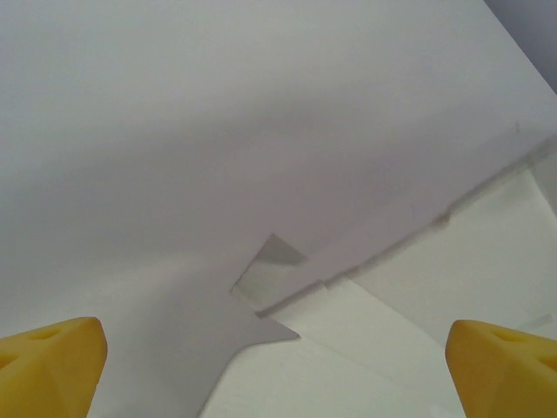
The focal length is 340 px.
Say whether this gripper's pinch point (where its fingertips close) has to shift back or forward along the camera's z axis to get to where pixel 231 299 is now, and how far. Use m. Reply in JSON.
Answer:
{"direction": "forward", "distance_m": 0.180}

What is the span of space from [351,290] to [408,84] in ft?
1.03

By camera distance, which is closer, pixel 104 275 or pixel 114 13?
pixel 104 275

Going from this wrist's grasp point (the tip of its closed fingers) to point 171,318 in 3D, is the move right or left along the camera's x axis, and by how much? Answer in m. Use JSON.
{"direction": "left", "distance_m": 0.079}

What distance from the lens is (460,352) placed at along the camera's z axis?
88mm

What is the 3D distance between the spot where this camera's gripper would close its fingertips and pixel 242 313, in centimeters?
18.6

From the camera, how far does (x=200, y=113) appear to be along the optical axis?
1.095 feet

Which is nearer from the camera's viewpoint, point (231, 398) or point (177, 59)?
point (231, 398)

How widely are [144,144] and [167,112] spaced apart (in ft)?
0.14

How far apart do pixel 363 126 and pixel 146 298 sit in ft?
0.98

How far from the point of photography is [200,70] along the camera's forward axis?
1.165 ft

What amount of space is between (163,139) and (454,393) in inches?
13.58

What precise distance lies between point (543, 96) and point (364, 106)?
1.320ft

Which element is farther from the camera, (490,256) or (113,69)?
(490,256)

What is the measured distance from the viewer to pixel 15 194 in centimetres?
24.8

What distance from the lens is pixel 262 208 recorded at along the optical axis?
0.32m

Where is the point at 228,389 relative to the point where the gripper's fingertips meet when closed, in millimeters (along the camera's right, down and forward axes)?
(-36, 96, 152)

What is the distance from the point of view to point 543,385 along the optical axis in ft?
0.20

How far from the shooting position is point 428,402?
0.29 meters

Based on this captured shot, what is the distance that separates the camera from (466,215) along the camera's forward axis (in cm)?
40.1

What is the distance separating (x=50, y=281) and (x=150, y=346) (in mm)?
82

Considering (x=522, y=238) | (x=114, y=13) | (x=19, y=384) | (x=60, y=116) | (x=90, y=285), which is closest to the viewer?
(x=19, y=384)

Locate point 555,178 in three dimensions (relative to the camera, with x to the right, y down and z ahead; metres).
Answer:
(0.411, -0.045, 0.495)

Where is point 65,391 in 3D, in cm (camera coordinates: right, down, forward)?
(-4.8, 4.2, 7.7)

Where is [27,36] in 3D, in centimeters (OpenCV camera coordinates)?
(-22.2, -15.5, 30.3)

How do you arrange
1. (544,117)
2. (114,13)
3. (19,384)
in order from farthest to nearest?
(544,117) → (114,13) → (19,384)

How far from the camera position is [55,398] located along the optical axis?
0.242 feet
